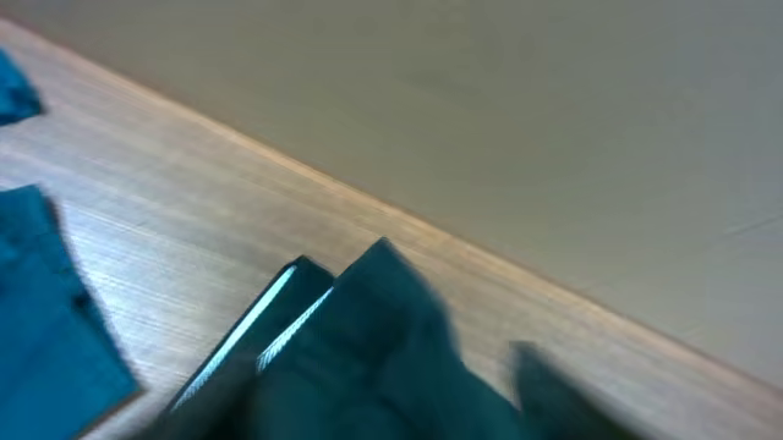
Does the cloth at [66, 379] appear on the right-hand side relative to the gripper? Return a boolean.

False

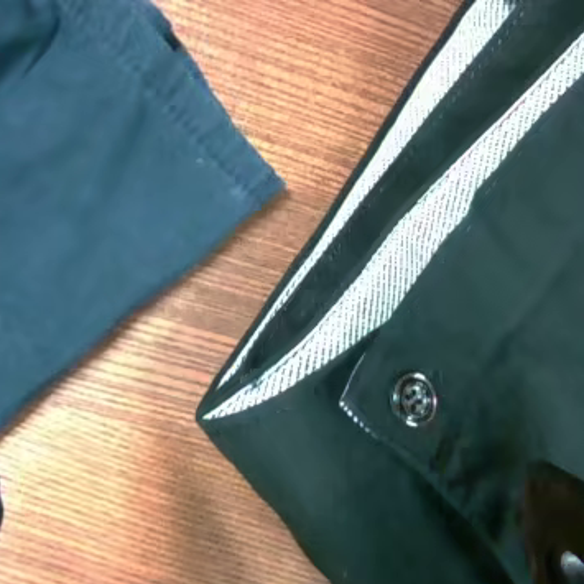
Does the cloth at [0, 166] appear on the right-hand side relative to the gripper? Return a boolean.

False

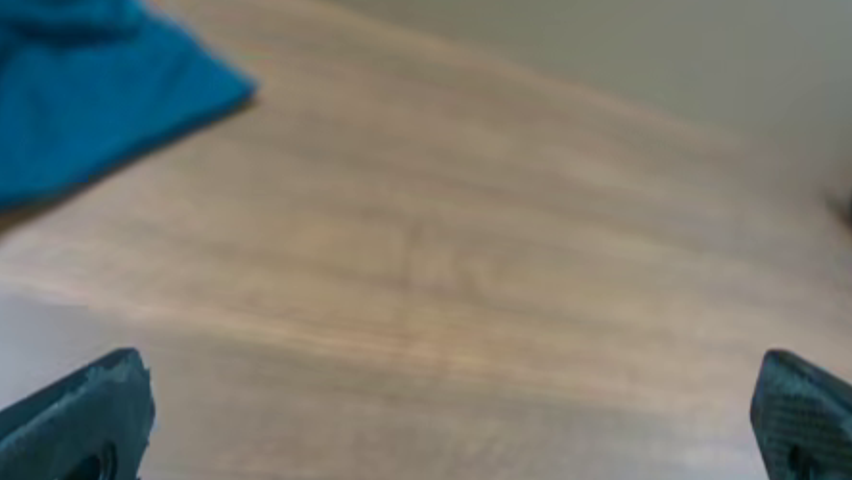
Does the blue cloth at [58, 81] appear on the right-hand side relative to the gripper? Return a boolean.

False

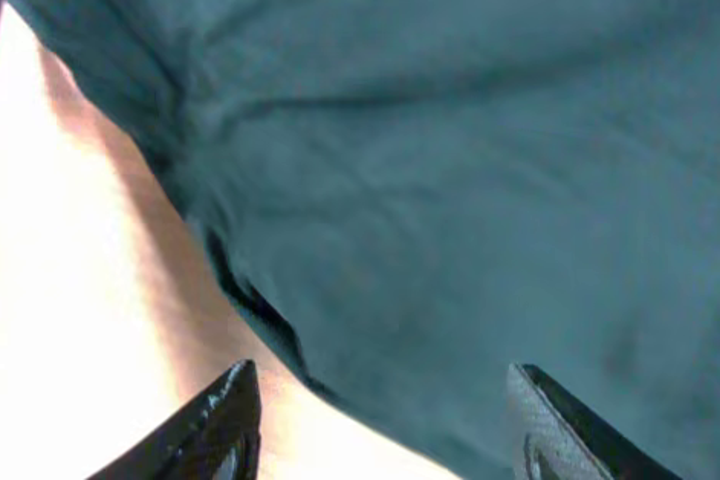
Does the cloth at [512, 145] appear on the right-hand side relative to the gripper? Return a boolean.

True

